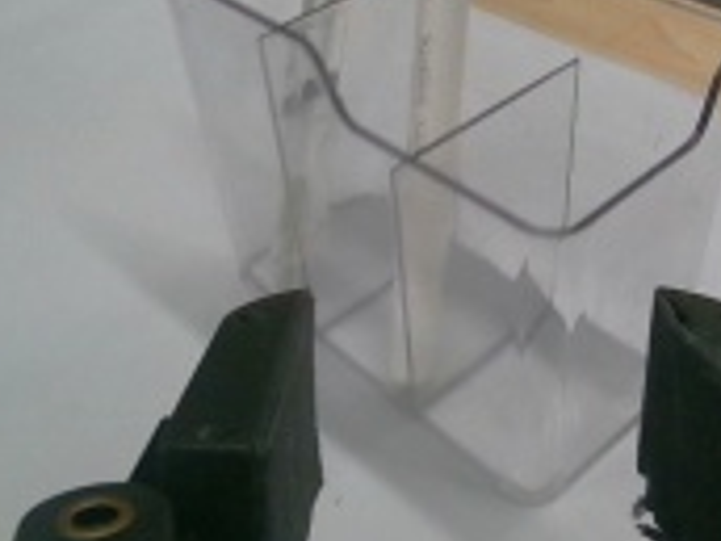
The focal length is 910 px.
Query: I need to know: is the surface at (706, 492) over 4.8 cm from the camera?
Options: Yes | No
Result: Yes
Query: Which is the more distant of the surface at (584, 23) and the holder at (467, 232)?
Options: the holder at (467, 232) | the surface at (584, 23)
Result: the surface at (584, 23)
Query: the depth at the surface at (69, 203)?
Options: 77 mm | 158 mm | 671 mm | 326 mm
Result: 326 mm
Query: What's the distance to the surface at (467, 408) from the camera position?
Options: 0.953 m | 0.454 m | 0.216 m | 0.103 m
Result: 0.216 m
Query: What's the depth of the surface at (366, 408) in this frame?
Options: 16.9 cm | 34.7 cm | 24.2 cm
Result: 24.2 cm
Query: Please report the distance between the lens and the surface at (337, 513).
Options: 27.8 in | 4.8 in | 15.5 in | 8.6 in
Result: 8.6 in
